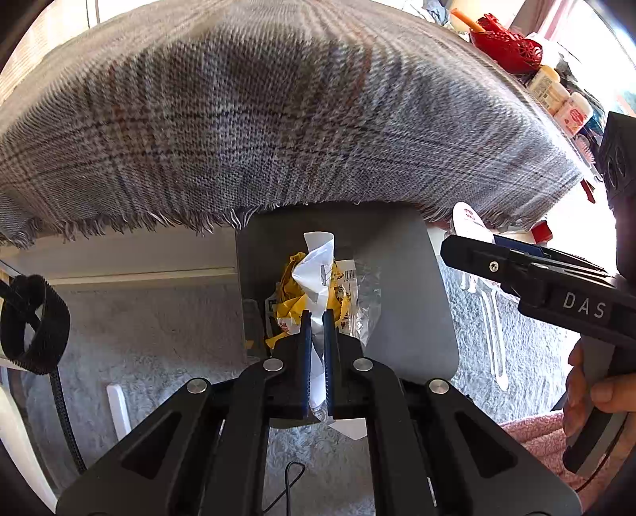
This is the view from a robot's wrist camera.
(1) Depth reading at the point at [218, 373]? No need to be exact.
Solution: approx. 35 centimeters
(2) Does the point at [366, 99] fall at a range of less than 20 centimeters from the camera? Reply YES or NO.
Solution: YES
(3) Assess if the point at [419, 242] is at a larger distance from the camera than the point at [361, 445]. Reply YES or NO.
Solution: NO
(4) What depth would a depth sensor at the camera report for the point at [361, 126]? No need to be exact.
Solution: approx. 13 centimeters
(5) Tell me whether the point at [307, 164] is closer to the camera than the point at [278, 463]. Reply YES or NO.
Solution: YES
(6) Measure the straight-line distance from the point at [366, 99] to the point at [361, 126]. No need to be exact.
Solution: approx. 2 centimeters
